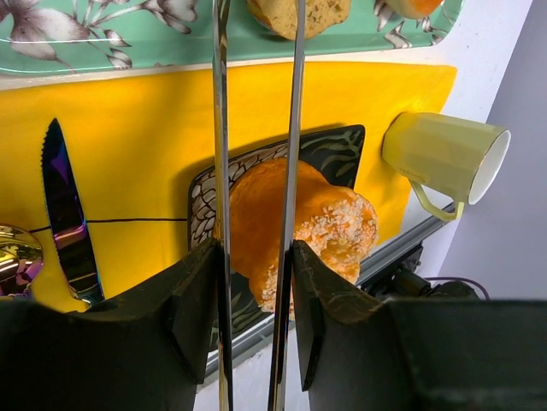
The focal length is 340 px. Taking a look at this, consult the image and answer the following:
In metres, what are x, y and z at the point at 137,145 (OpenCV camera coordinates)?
(-0.079, -0.038, 0.203)

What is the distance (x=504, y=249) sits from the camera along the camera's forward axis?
733 millimetres

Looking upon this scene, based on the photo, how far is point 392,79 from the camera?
347 mm

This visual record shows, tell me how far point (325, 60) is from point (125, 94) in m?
0.17

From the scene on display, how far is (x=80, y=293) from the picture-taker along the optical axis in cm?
22.3

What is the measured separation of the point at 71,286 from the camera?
21.6 centimetres

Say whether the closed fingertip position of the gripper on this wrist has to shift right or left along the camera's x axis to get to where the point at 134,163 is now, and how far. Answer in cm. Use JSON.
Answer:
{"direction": "left", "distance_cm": 7.7}

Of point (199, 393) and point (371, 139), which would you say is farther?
point (371, 139)

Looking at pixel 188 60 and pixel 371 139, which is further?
pixel 371 139

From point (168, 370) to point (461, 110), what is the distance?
0.59 m

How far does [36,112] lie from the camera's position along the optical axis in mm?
163

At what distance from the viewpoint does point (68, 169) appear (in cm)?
18.5

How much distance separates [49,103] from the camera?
166 mm

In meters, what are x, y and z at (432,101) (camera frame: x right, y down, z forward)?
(0.208, -0.134, 0.418)

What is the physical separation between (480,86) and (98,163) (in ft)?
1.92

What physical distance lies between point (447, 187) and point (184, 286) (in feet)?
1.11

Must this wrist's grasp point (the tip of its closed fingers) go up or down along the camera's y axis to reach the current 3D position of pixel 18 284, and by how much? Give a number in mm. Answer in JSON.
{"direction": "down", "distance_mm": 24}

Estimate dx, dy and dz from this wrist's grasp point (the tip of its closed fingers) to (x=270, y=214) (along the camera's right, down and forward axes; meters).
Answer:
(0.008, -0.013, 0.078)

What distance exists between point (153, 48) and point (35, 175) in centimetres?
9.4

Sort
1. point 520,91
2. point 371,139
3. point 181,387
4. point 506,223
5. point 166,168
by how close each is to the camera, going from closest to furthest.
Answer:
1. point 181,387
2. point 166,168
3. point 371,139
4. point 520,91
5. point 506,223

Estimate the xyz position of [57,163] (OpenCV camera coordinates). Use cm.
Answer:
(-11.3, -2.5, 18.0)

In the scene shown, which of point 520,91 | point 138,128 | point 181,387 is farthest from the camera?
point 520,91

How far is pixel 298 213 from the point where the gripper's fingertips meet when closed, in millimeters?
70

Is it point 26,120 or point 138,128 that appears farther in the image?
point 138,128

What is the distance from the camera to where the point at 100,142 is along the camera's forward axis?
189 millimetres

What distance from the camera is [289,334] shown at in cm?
45.3

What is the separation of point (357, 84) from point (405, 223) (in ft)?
1.06
